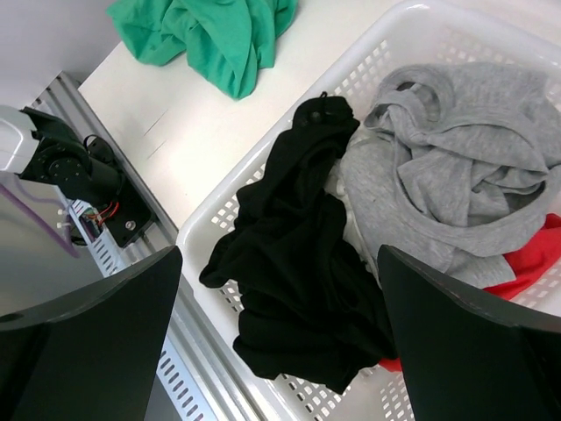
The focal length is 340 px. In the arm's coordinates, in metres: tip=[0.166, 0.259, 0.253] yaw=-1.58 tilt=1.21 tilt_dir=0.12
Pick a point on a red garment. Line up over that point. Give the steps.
Red garment: at (532, 260)
Spot straight below the gripper: (338, 286)
Gap right in the picture ~ 0.143 m
Gap up in the picture ~ 0.015 m
Picture right, in the arm's axes = (cos(yaw), sin(yaw)) = (cos(-1.58), sin(-1.58)) = (-0.009, -1.000)
Picture up, in the arm's axes = (-sin(yaw), cos(yaw)) = (1.000, -0.009)
Move = gap right * picture right + gap up * picture up = 0.143 * (-0.009, -1.000) + 0.015 * (1.000, -0.009) = (0.014, -0.143) m
Goal = tip + move = (0.166, 0.259) + (0.014, -0.143) = (0.180, 0.116) m
Distance to move = sqrt(0.014**2 + (-0.143)**2) = 0.144 m
Lined up to begin with (within 0.02 m)? 0.144 >= 0.02, so no
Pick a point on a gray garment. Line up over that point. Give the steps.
Gray garment: at (452, 183)
Spot straight below the gripper: (338, 286)
Gap right in the picture ~ 0.090 m
Gap up in the picture ~ 0.066 m
Picture right, in the arm's axes = (cos(yaw), sin(yaw)) = (cos(-1.58), sin(-1.58)) = (-0.009, -1.000)
Picture up, in the arm's axes = (-sin(yaw), cos(yaw)) = (1.000, -0.009)
Move = gap right * picture right + gap up * picture up = 0.090 * (-0.009, -1.000) + 0.066 * (1.000, -0.009) = (0.065, -0.091) m
Goal = tip + move = (0.166, 0.259) + (0.065, -0.091) = (0.231, 0.168) m
Distance to move = sqrt(0.065**2 + (-0.091)**2) = 0.112 m
Lined up to begin with (within 0.02 m)? 0.112 >= 0.02, so no
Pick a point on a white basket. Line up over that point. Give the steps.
White basket: at (435, 31)
Spot straight below the gripper: (338, 286)
Gap right in the picture ~ 0.101 m
Gap up in the picture ~ 0.224 m
Picture right, in the arm's axes = (cos(yaw), sin(yaw)) = (cos(-1.58), sin(-1.58)) = (-0.009, -1.000)
Picture up, in the arm's axes = (-sin(yaw), cos(yaw)) = (1.000, -0.009)
Move = gap right * picture right + gap up * picture up = 0.101 * (-0.009, -1.000) + 0.224 * (1.000, -0.009) = (0.223, -0.103) m
Goal = tip + move = (0.166, 0.259) + (0.223, -0.103) = (0.389, 0.156) m
Distance to move = sqrt(0.223**2 + (-0.103)**2) = 0.246 m
Lined up to begin with (within 0.02 m)? 0.246 >= 0.02, so no
